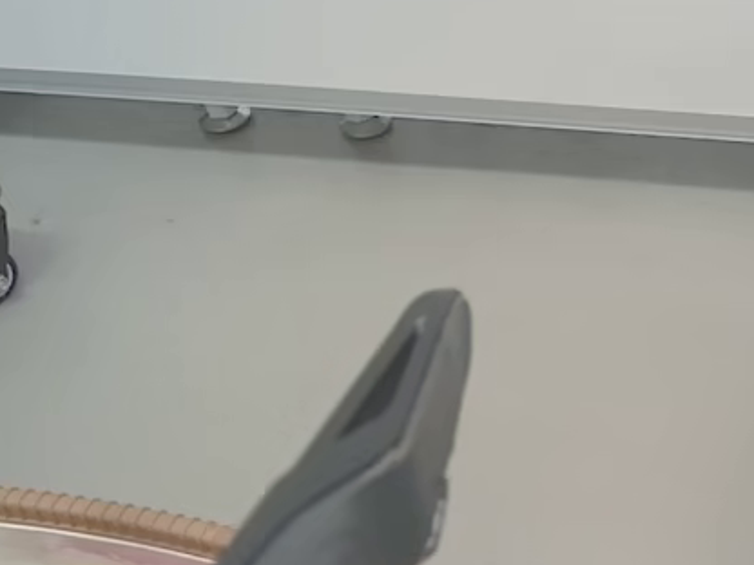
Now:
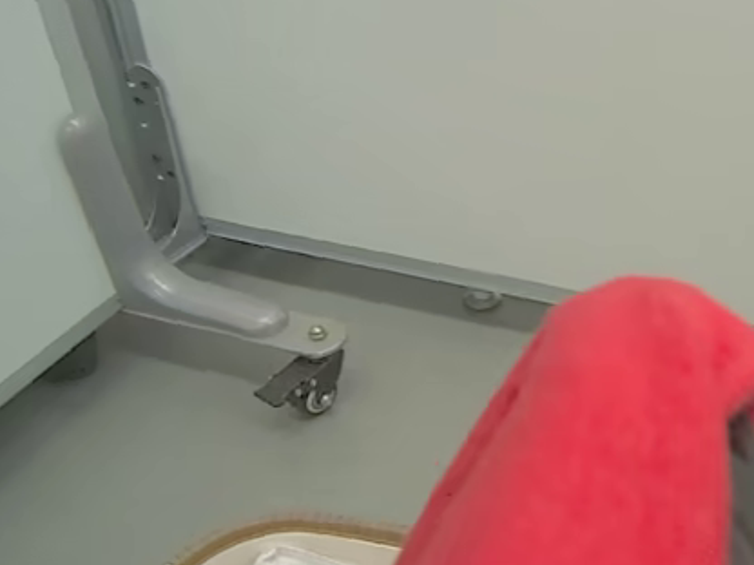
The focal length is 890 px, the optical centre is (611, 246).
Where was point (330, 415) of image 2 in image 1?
[14, 301]
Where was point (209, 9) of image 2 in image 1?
out of view
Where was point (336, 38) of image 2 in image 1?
out of view
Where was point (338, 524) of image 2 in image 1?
out of view
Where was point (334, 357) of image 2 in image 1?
out of view
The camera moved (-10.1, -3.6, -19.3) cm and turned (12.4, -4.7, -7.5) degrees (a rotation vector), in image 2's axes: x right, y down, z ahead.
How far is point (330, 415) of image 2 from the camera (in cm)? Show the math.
In image 1: (14, 301)
Lens distortion: too large to triangulate
Estimated depth: about 77.9 cm
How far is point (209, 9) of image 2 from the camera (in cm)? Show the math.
In image 1: out of view, so can't triangulate
Estimated depth: about 75.2 cm
